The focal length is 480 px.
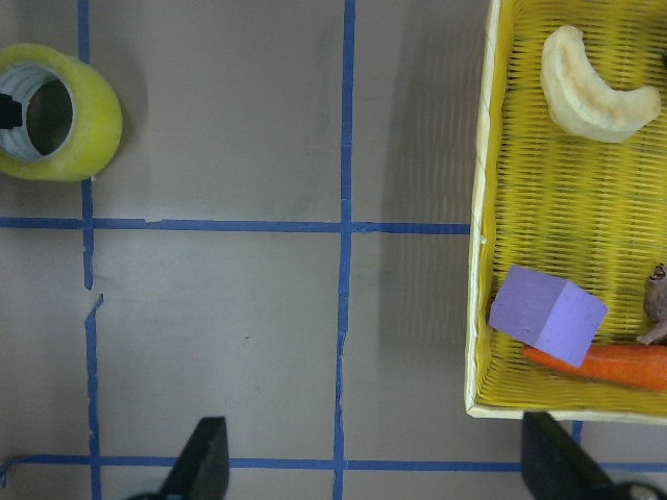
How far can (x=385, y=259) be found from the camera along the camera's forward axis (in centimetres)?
46.2

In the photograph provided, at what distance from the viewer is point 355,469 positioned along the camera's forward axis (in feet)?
1.596

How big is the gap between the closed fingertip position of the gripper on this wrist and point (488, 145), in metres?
0.286

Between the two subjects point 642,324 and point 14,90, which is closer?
point 14,90

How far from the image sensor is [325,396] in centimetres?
47.8

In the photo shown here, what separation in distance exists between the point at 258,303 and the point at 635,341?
1.193 feet

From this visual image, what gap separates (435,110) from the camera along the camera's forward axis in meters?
0.447

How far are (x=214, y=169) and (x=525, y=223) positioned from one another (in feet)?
0.968

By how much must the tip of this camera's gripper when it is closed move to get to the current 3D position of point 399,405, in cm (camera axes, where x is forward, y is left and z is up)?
(31.9, -5.2, -9.5)

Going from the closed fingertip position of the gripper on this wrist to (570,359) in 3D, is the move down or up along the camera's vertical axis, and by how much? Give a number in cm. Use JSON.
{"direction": "down", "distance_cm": 3.1}

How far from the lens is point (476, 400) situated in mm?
403

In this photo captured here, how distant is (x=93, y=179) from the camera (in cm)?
45.3

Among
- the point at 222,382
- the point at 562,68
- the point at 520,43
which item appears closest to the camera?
the point at 562,68

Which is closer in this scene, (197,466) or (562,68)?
(197,466)

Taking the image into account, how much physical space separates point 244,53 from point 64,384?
1.196ft

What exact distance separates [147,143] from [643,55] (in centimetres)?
46.1

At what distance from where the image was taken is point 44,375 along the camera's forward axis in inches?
18.71

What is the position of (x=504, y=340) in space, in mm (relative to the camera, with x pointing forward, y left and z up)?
(456, -160, -83)

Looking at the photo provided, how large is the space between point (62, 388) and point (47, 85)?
29.0 centimetres

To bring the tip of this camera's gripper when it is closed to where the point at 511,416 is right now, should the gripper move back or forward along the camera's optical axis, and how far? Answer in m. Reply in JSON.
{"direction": "forward", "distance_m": 0.245}

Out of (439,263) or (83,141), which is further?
(439,263)

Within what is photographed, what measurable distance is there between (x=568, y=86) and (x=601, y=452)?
1.178ft

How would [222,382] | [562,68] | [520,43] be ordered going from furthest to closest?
[222,382] → [520,43] → [562,68]

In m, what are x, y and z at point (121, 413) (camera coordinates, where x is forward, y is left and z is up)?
(0.480, 0.212, -0.160)

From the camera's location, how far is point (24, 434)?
482 mm

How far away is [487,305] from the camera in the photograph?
433 mm

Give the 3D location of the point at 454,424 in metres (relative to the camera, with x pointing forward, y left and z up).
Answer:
(0.482, -0.120, -0.172)
